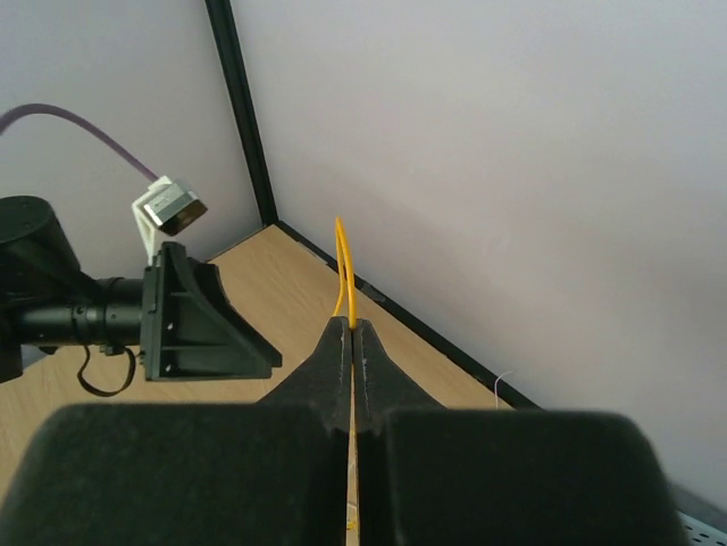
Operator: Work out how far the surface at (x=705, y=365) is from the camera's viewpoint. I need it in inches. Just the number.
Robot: 16.9
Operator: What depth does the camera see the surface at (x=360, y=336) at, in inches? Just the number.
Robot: 4.9
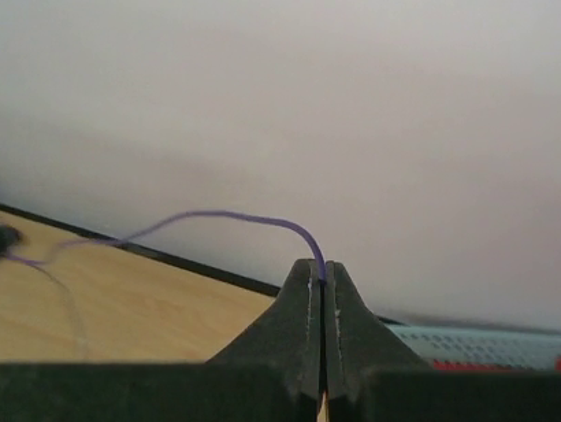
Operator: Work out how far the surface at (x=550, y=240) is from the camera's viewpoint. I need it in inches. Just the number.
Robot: 24.1
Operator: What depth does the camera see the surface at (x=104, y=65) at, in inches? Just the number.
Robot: 28.4
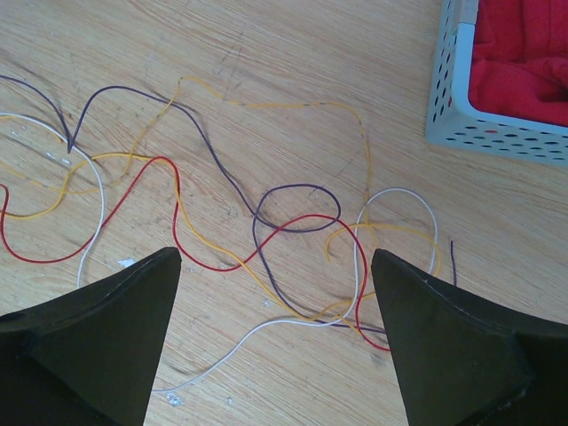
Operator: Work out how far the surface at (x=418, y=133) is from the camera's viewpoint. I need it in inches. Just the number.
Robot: 12.2
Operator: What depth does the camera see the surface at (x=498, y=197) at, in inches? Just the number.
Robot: 11.9
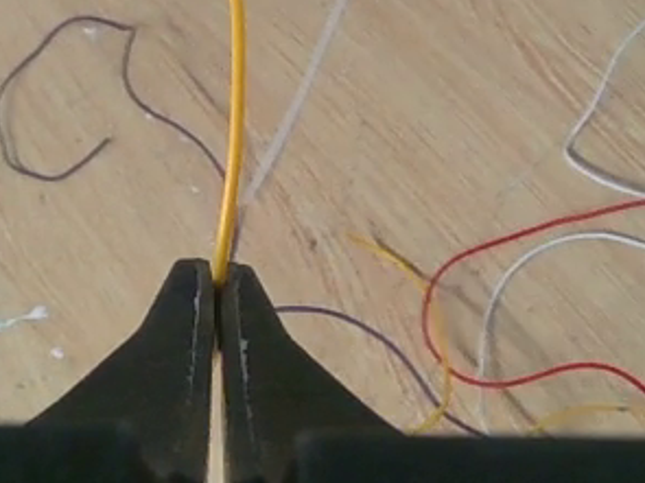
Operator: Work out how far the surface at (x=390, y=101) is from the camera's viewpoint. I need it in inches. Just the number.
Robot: 14.8
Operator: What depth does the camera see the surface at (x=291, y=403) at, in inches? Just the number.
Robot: 3.4
